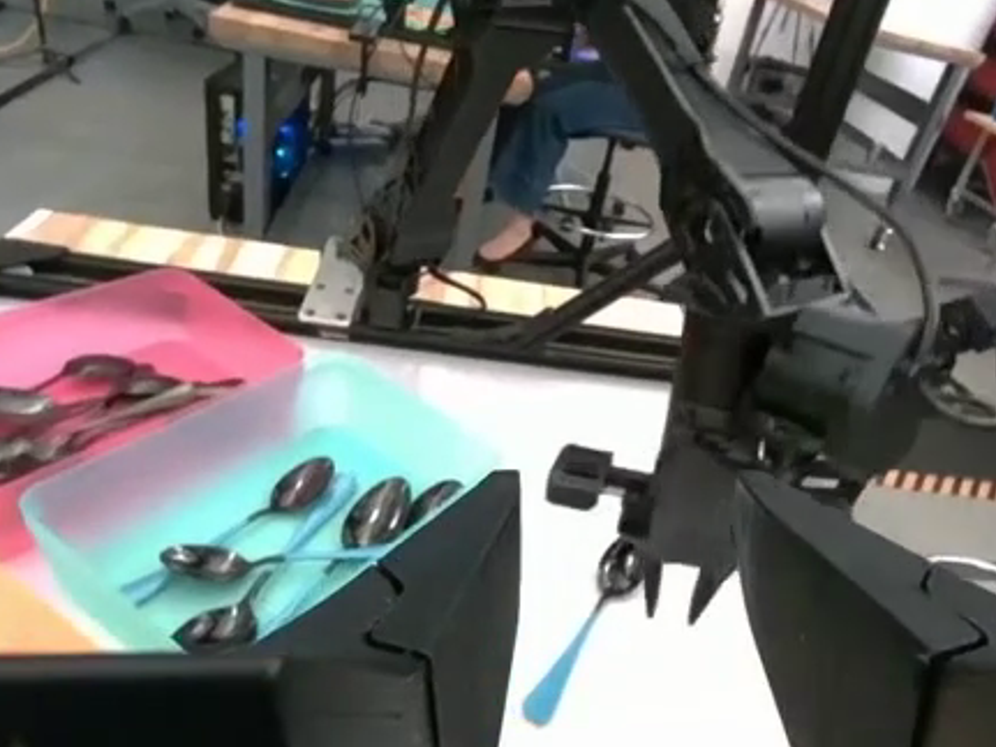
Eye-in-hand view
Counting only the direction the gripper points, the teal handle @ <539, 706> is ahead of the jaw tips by 10.5 inches.
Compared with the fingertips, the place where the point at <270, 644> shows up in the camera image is lower.
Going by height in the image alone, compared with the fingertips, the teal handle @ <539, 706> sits lower.
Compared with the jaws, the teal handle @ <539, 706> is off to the left.
